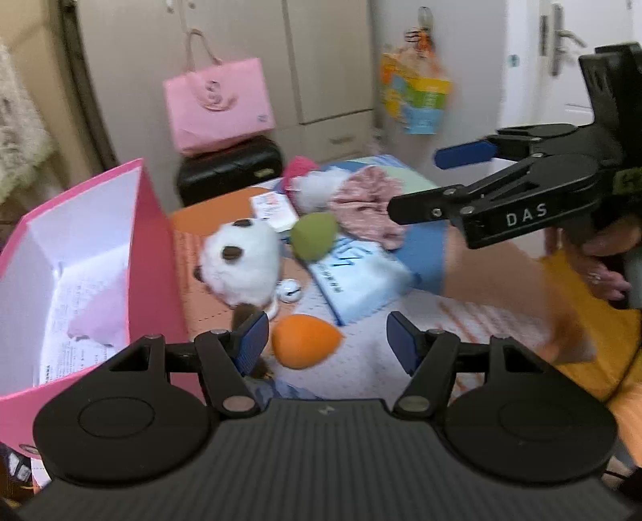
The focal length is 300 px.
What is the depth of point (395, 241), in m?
0.29
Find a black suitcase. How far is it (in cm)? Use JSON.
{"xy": [206, 176], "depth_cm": 82.8}
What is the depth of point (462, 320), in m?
0.23
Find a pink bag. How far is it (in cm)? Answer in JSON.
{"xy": [219, 106], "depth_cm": 80.9}
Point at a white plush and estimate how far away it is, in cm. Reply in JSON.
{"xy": [248, 279], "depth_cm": 23.5}
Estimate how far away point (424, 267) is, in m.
0.28
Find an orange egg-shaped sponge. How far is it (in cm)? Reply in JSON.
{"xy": [304, 340], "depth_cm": 20.3}
